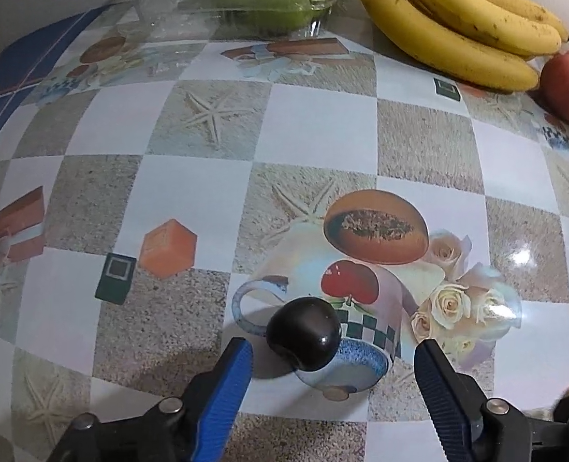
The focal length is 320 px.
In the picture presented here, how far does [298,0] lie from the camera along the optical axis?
19.2 cm

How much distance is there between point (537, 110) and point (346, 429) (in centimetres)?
28.7

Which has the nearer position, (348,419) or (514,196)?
(348,419)

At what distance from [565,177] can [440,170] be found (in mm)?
118

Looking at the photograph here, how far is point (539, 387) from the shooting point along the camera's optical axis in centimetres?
11.4

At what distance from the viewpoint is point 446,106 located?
0.613ft

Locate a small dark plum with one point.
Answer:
(305,334)

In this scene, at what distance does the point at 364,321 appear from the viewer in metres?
0.13

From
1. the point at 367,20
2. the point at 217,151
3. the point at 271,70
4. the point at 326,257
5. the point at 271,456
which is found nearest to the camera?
the point at 271,456

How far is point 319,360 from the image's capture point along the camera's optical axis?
0.368 ft

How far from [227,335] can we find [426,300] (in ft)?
0.31

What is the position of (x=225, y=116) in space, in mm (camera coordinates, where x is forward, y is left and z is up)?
(182, 37, 69)

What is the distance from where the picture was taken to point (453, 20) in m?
0.18

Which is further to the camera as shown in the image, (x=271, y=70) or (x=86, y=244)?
(x=271, y=70)

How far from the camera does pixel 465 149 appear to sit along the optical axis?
0.564ft

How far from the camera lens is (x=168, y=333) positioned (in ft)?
0.44

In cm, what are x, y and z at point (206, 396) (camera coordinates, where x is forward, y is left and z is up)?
(7.5, 2.2, -4.3)

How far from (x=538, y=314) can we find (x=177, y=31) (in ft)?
1.13
